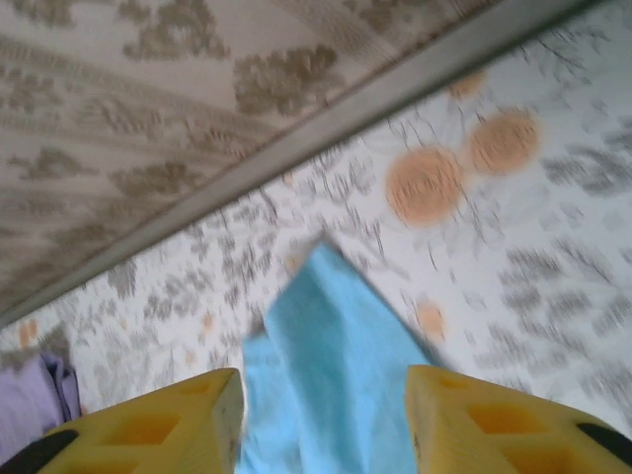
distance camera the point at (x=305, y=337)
Roughly 21.1 cm from the viewpoint.
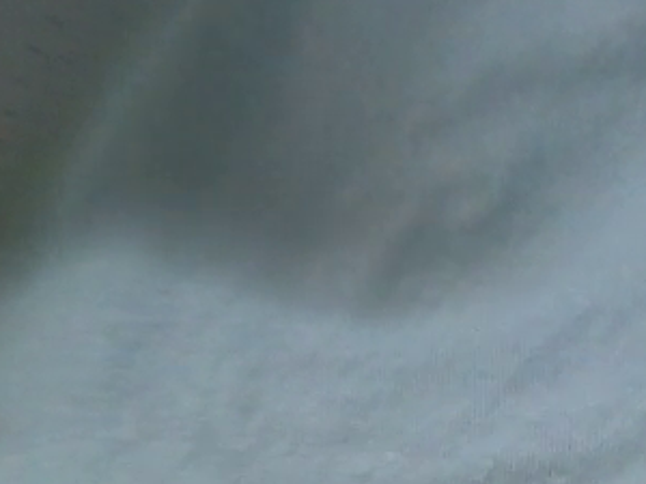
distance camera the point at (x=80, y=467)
Roughly 11.5 cm from the viewpoint.
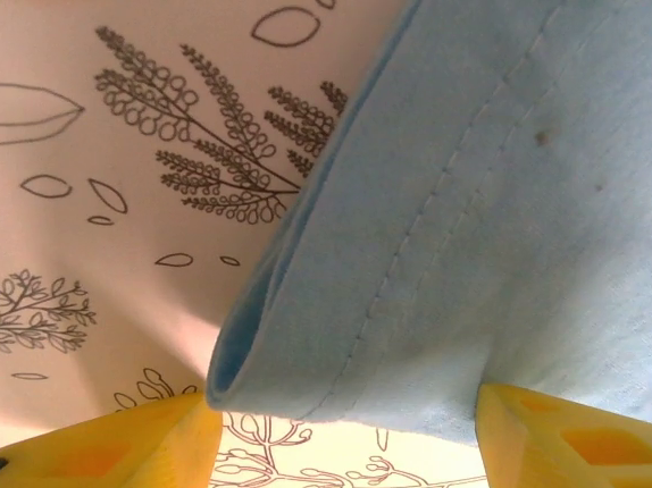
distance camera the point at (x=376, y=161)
Roughly 6.3 cm from the viewpoint.
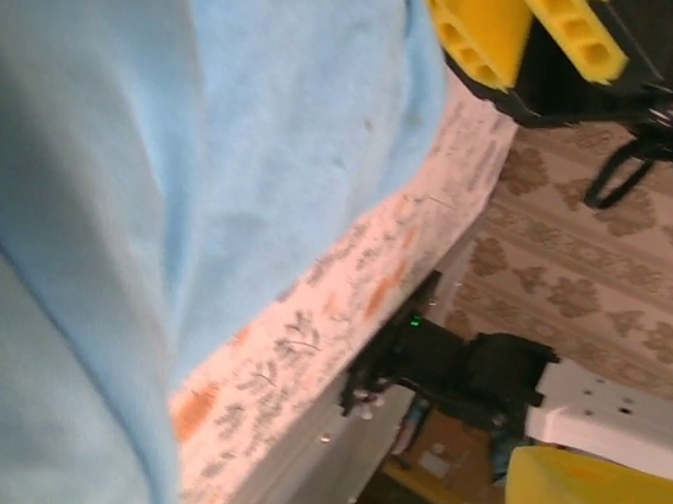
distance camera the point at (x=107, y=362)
Roughly 8.8 cm from the viewpoint.
